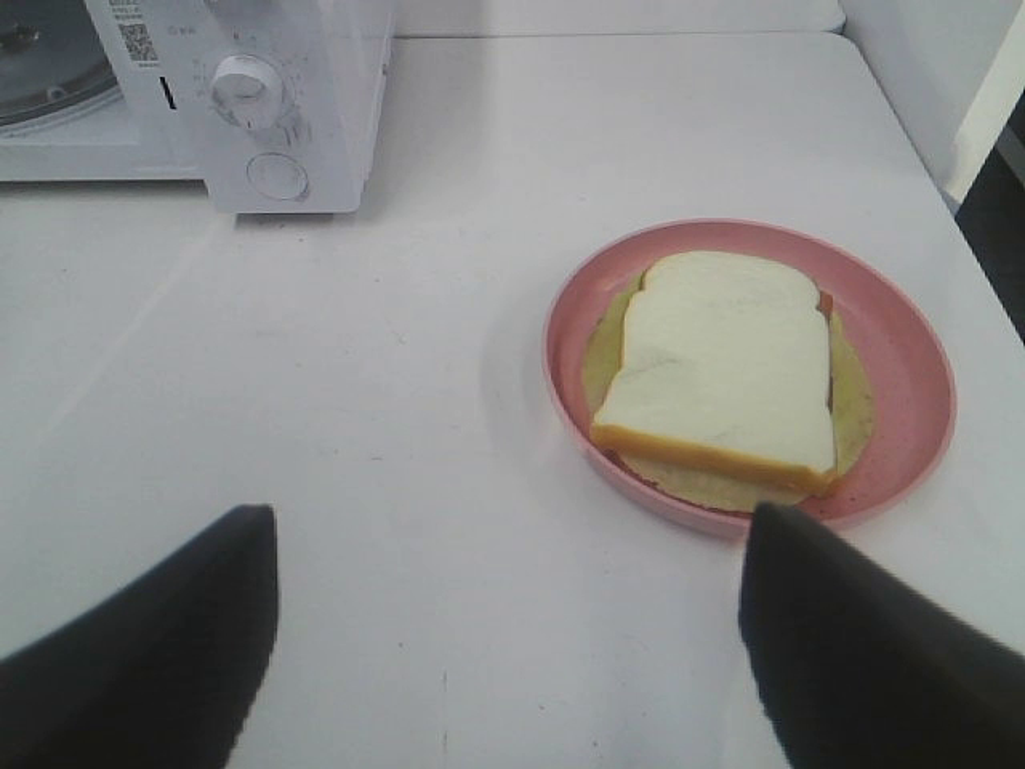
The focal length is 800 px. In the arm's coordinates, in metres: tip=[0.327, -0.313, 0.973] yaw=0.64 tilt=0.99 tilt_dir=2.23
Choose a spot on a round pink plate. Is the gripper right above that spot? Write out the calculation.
Round pink plate: at (897, 343)
Where the gripper would land: below the picture
Error right in the picture ≈ 0.215 m
Error up in the picture ≈ 0.218 m
Picture right, in the arm's axes = (cos(yaw), sin(yaw)) = (cos(0.64), sin(0.64)) = (0.802, 0.597)
Picture up, in the arm's axes = (-sin(yaw), cos(yaw)) = (-0.597, 0.802)
Move = error right · picture right + error up · picture up = 0.215 · (0.802, 0.597) + 0.218 · (-0.597, 0.802) = (0.042, 0.303) m
Goal = tip + move = (0.327, -0.313) + (0.042, 0.303) = (0.369, -0.010) m
Distance to move = √(0.042² + 0.303²) = 0.306 m
Lined up (within 0.02 m)? 0.306 ≥ 0.02, so no
